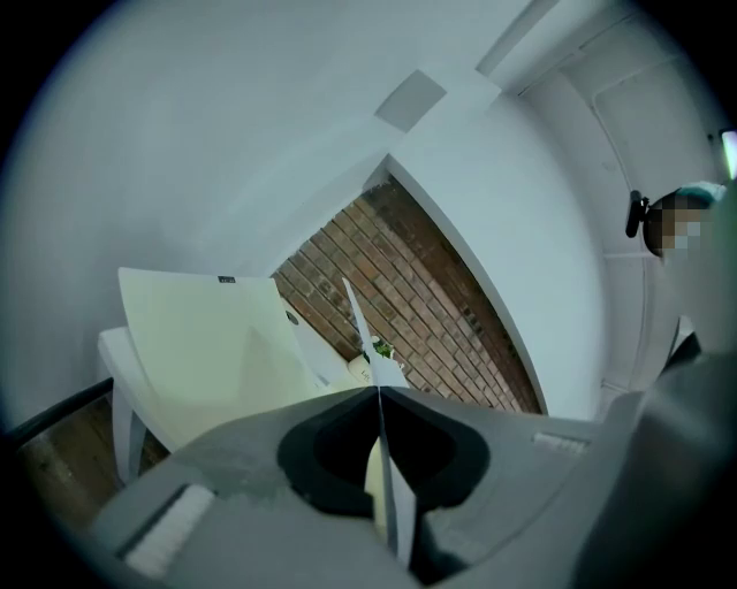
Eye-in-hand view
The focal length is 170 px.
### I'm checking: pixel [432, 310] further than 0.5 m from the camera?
yes

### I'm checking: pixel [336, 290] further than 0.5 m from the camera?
yes

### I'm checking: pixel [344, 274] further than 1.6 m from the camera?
no

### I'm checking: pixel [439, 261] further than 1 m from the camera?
no

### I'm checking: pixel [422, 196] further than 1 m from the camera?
no

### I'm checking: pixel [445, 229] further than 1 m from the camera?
no

